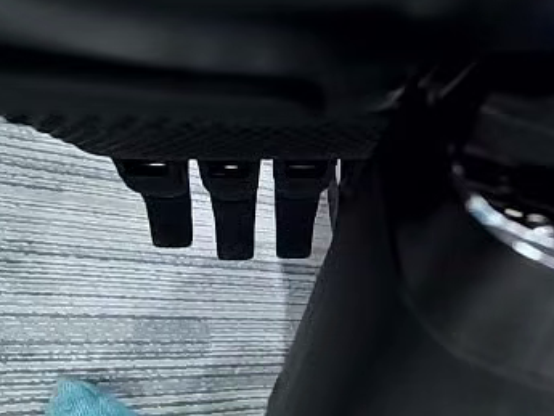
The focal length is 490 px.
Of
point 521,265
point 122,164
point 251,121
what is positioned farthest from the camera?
point 122,164

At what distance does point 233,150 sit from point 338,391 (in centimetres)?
4.6

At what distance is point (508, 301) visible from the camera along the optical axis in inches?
2.13

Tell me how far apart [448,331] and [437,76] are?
0.108ft

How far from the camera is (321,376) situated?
74mm

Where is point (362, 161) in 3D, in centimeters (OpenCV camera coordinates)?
(1.8, -1.0, 10.4)

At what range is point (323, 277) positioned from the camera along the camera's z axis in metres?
0.08

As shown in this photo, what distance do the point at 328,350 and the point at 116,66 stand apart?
0.05m

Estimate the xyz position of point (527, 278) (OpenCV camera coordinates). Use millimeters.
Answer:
(28, 8, 53)

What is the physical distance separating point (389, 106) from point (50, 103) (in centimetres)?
4.8

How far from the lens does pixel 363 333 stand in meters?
0.07

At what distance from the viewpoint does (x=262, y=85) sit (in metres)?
0.07

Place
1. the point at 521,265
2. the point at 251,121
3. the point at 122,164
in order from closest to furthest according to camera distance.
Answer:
1. the point at 521,265
2. the point at 251,121
3. the point at 122,164

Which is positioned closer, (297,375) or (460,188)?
(460,188)

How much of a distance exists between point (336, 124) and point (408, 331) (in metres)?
0.04

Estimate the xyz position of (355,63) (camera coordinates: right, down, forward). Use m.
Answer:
(0.010, -0.018, 0.061)

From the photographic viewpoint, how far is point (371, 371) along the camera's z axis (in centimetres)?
6.6

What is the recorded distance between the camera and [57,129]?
0.254ft

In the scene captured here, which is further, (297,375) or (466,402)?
(297,375)

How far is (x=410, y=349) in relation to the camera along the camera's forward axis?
0.06 meters

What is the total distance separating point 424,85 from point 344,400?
0.150 ft

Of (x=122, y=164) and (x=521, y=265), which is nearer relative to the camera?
(x=521, y=265)

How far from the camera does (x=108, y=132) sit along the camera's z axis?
0.265 ft
